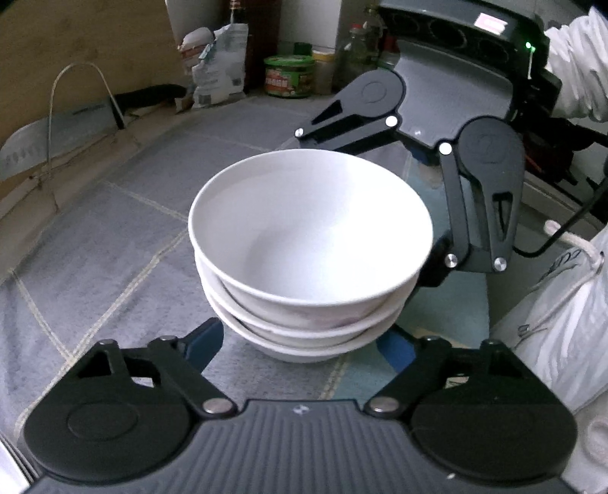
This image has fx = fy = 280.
**Question:** Is pixel (x=381, y=73) at less than 0.3 m from the camera?
**Answer:** yes

**Question:** Checking: how far is pixel (x=159, y=257) from my camera right now (m)?
**Answer:** 0.206

**Question:** Pixel (x=376, y=21) vs pixel (x=334, y=260): how much deeper into the scene is the first (m)?
**Answer:** 0.342

**Question:** What distance is pixel (x=457, y=193) from the camera at (m)?
**Answer:** 0.127

